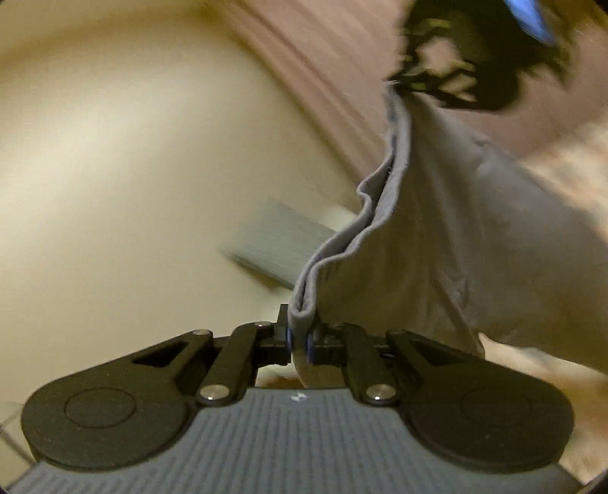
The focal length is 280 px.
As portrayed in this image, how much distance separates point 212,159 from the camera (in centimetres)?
128.7

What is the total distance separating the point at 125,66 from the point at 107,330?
1305mm

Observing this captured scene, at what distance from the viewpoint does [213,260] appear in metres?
1.139

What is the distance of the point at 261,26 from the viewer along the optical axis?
59.22 inches

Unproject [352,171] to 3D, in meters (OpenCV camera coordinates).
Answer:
(0.396, -0.509, 1.994)

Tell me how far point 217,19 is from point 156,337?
203.0 cm

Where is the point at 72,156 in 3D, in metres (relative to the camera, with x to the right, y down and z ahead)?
(-0.925, -0.348, 0.842)

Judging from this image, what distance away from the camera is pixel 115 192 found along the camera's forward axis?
94.4 centimetres

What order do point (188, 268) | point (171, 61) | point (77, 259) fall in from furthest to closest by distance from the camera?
point (171, 61)
point (188, 268)
point (77, 259)

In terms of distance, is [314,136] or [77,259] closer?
[77,259]

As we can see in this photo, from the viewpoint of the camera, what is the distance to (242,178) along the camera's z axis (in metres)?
1.376

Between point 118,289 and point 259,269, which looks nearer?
point 118,289

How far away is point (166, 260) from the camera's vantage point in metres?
1.009

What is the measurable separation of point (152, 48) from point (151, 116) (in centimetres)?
57.4

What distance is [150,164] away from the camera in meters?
1.077

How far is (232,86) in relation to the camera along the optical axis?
1.534 meters

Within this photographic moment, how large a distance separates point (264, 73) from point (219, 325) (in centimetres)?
171.8

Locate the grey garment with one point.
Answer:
(437, 243)
